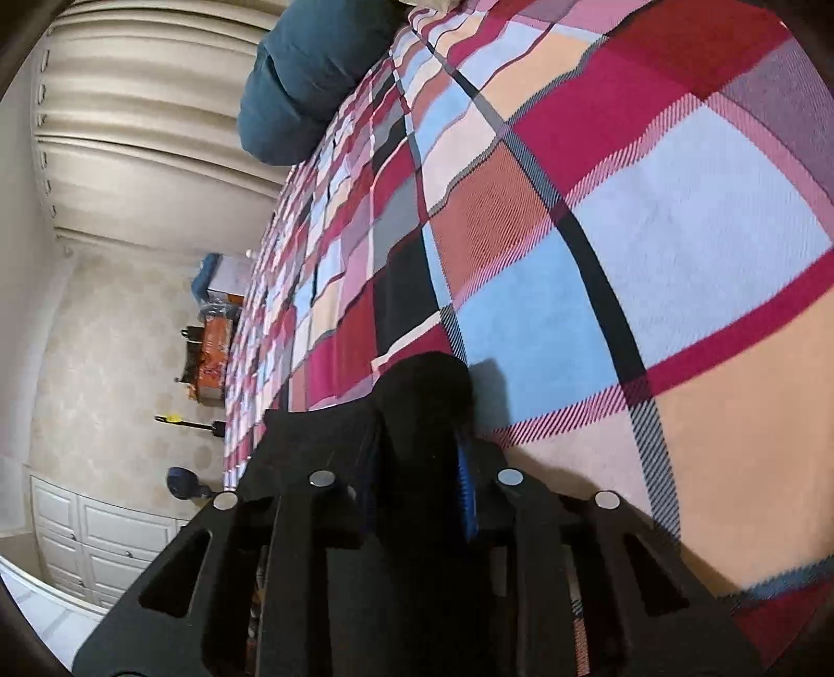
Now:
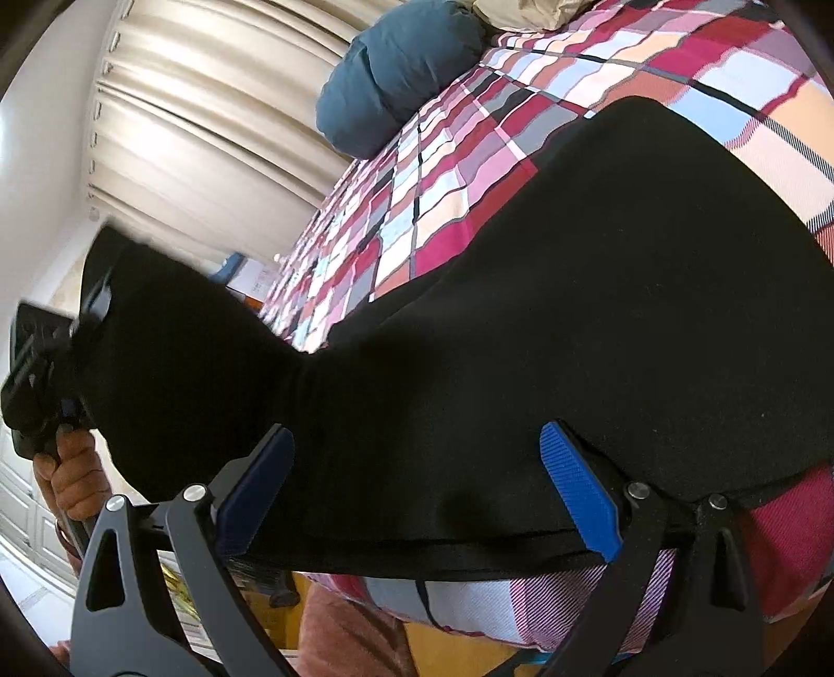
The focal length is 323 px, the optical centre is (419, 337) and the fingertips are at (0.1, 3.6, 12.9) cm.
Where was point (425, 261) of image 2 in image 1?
[311, 376]
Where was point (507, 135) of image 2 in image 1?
[373, 212]
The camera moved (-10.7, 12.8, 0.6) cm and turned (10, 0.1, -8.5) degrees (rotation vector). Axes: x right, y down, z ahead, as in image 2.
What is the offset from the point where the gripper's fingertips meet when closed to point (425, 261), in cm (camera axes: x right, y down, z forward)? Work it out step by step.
Same point in image 1: (311, 376)
Lens distortion: small
Without the rotation = (311, 376) rotated by (-10, -0.1, 8.5) degrees = (298, 418)
Disparity in y = 418 - 261 = 157 px
Pixels from centre = 418 - 337 = 81 px
Depth = (focal length * move down - pixels from centre * move ahead) / disparity = (323 * 12.8 - 81 * 0.6) / 157 = (4134.4 - 48.6) / 157 = 4085.8 / 157 = 26.0 cm
Right of the camera ≈ 0.5 cm
Down from the camera ≈ -6.3 cm
From the fingertips = (right, down, depth) - fingertips = (0.5, -6.3, 26.0) - (0.1, 3.6, 12.9) = (0.4, -9.9, 13.1) cm
Between the fingers? no
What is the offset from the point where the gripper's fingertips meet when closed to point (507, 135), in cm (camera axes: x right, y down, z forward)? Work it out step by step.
Same point in image 1: (373, 212)
Lens distortion: too large to triangulate
Depth ≈ 25.0 cm
Right of the camera ≈ 8.3 cm
Down from the camera ≈ -19.0 cm
From the fingertips = (right, down, depth) - fingertips = (8.3, -19.0, 25.0) - (0.1, 3.6, 12.9) = (8.2, -22.6, 12.1) cm
Between the fingers? no
